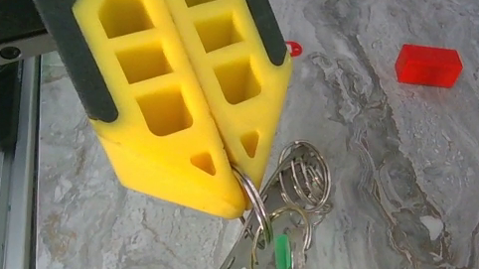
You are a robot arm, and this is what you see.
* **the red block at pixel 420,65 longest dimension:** 6.6 centimetres
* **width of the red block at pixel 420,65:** 3.9 centimetres
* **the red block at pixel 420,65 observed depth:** 39.7 centimetres
